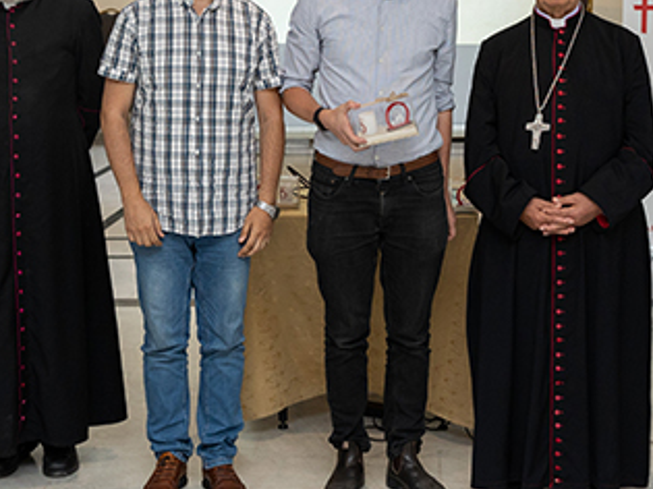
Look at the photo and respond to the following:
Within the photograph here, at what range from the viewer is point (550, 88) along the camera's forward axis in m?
3.18

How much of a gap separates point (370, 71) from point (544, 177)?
585mm

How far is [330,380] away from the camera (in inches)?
135

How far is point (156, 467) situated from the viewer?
138 inches

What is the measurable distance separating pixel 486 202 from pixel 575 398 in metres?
0.63

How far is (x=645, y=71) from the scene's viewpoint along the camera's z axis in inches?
126

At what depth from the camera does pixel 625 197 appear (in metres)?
3.11

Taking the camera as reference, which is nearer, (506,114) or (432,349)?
(506,114)

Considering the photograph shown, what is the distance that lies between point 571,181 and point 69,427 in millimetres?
1729

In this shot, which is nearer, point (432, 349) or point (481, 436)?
point (481, 436)

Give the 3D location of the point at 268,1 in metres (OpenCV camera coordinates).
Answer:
(-0.37, -1.55, 7.07)

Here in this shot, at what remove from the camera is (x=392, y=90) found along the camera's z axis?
3207 millimetres

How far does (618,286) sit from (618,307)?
0.06 metres

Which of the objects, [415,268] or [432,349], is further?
[432,349]

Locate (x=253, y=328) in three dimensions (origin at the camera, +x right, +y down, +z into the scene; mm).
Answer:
(-256, 295, 4011)

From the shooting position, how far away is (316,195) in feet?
10.8

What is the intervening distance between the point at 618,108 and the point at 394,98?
650 millimetres

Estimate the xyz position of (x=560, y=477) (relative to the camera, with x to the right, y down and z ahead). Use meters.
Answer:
(0.69, 0.68, 3.31)

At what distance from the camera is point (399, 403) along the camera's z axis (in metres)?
3.44

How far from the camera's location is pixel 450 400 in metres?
3.96

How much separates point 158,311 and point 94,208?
473 mm
